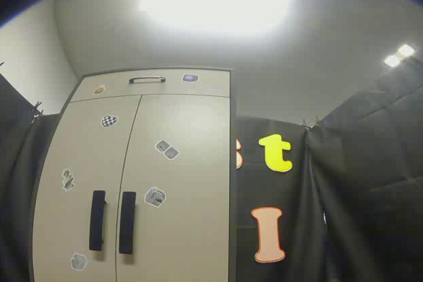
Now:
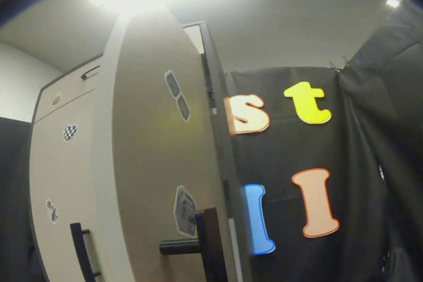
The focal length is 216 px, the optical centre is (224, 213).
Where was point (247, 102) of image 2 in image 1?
hidden
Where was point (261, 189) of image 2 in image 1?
hidden
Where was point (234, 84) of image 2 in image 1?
hidden
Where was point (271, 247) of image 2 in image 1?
hidden
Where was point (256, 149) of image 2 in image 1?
hidden
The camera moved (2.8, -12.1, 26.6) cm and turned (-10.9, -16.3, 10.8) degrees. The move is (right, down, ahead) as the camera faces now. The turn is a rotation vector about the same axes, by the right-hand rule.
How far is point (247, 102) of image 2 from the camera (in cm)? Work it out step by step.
Match in image 1: hidden, so can't triangulate
Depth ≈ 69.7 cm
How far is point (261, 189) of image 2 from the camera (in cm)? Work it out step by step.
Match in image 1: hidden, so can't triangulate
Depth ≈ 64.3 cm
